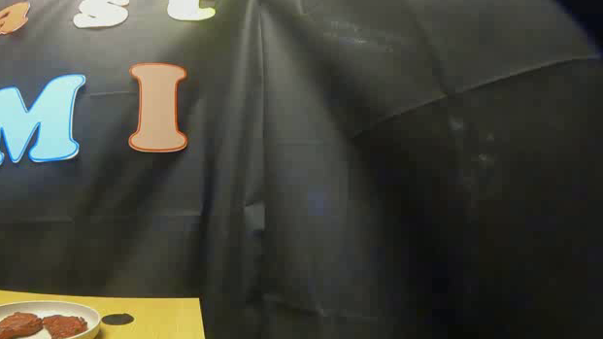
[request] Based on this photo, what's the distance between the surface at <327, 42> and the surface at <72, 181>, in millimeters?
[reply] Just about 733 millimeters.
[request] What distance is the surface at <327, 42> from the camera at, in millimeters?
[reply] Close to 755 millimeters.
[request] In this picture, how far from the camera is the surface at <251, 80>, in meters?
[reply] 0.782 meters or so.
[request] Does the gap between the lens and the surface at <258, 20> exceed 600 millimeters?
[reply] yes
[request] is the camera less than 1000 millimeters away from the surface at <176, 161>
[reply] yes
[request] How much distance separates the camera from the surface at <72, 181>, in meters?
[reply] The depth is 0.593 meters.
